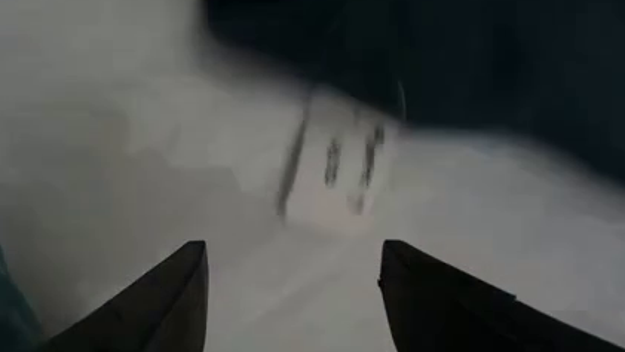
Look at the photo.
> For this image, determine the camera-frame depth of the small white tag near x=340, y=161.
The small white tag near x=340, y=161 sits about 7.6 in away.
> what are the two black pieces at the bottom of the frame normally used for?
gripping and holding objects
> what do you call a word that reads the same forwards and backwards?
a palindrome
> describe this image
A dim, blurry wrist-camera view of a small white tag with dark markings on a pale surface, with dark material across the top and two black gripper fingers at the bottom.
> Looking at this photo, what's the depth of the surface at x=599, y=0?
Its depth is about 10.1 in.
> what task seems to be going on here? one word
grasping
